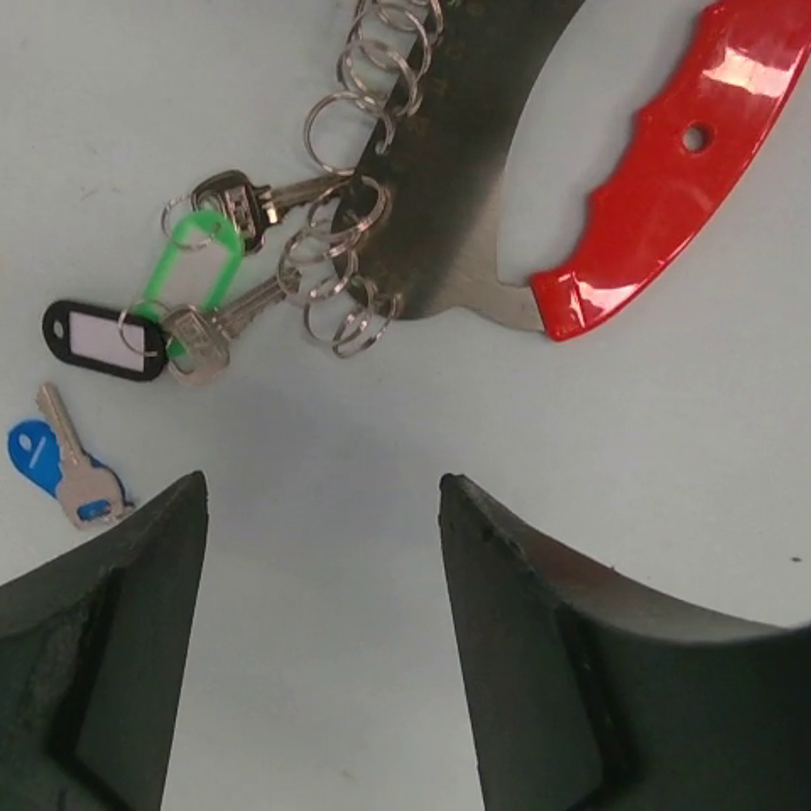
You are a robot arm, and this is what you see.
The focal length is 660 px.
Q: hey, in this photo is the blue key at (x=54, y=465) on the left or right side of the green tag at (x=196, y=254)?
[1] left [2] right
A: 1
Q: Is the black tag at (x=105, y=338) narrow enough to be grasped by fingers that can open only to 9.6 mm?
[1] Yes [2] No
A: 2
Q: What 3D move in camera directions (left/right, up/down, forward/back) takes the black tag at (x=105, y=338) to the position of the green tag at (x=196, y=254)?
[1] 31 mm to the left / 25 mm up / 10 mm back [2] 31 mm to the left / 25 mm down / 10 mm back [3] 31 mm to the right / 25 mm down / 10 mm back [4] 31 mm to the right / 25 mm up / 10 mm back
A: 4
